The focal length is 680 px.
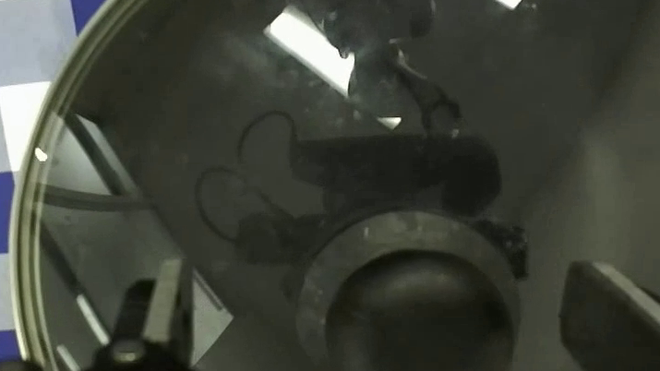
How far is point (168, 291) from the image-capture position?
13.5 centimetres

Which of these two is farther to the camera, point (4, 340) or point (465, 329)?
point (4, 340)

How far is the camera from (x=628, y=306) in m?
0.143

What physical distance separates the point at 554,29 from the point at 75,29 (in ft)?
0.679

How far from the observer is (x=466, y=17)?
203 mm

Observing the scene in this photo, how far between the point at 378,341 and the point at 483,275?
30 mm

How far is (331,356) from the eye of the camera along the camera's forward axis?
16.6 cm

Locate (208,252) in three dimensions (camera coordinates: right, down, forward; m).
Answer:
(-0.040, 0.022, 0.216)

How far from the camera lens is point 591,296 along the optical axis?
0.156m

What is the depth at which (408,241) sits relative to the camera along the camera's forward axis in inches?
6.77

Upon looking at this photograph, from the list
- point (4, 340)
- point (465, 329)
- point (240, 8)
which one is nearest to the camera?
point (465, 329)

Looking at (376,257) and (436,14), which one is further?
(436,14)

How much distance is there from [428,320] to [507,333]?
18 millimetres

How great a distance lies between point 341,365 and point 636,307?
0.065 m

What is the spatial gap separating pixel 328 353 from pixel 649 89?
4.83 inches

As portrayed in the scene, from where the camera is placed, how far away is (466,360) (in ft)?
0.533

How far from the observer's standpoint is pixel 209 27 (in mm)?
202

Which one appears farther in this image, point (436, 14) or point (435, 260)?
point (436, 14)

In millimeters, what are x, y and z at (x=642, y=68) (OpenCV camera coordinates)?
(88, -33, 208)

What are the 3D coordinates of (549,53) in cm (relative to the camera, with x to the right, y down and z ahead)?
(6.3, -3.8, 20.8)

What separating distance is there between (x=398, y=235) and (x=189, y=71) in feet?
0.272

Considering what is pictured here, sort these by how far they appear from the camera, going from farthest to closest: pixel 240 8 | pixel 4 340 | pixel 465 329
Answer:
1. pixel 4 340
2. pixel 240 8
3. pixel 465 329

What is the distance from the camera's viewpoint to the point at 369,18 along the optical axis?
0.663 ft
